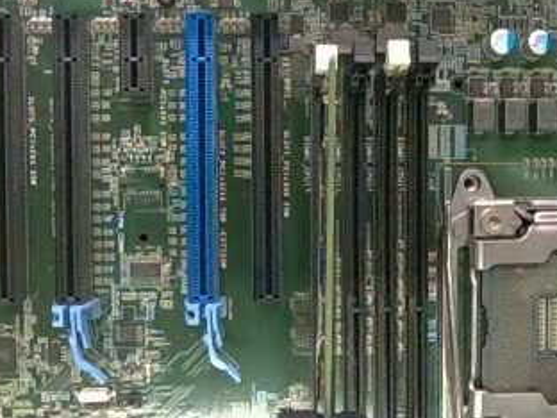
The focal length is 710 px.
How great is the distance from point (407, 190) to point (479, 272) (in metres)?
0.035

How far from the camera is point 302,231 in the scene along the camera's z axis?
0.229m

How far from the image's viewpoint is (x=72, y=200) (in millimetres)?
224

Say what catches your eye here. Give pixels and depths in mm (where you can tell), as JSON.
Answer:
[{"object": "motherboard", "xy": [138, 243], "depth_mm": 228}, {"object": "ram", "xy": [331, 225]}]

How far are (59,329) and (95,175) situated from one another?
51 mm

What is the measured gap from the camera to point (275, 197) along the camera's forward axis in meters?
0.227

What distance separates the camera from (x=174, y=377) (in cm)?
22.9

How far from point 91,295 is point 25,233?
0.096 ft

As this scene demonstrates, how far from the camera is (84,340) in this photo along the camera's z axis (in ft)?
0.711

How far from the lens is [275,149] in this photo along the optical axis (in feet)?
0.741

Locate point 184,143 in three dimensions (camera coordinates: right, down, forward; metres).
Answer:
(-0.030, -0.021, 0.228)

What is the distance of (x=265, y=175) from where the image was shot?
0.742 ft

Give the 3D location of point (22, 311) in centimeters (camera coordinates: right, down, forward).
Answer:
(-8.2, 3.3, 22.8)

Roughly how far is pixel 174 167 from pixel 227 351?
0.204 ft

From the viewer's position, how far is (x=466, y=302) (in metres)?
0.229
